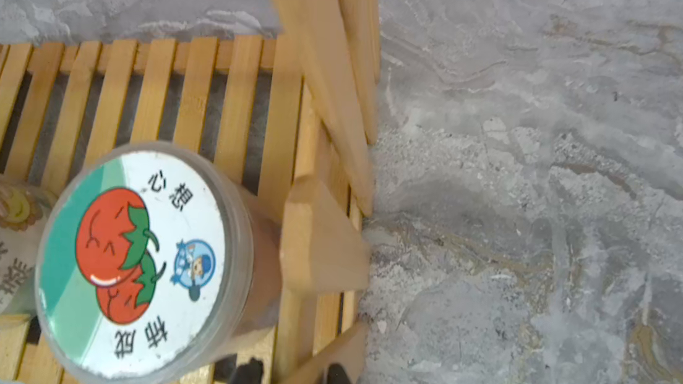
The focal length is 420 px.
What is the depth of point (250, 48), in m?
0.267
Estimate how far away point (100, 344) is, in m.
0.146
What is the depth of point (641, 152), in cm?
22.0
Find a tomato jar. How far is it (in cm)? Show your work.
Position in the image: (158, 260)
Opposite edges: (102, 159), (202, 366)
Span in the image = √((202 − 102)² + (366 − 159)²) = 230 px
True span ≈ 8.3 cm
Depth = focal length × true span / span in the image = 420 × 8.3 / 230 = 15.2 cm
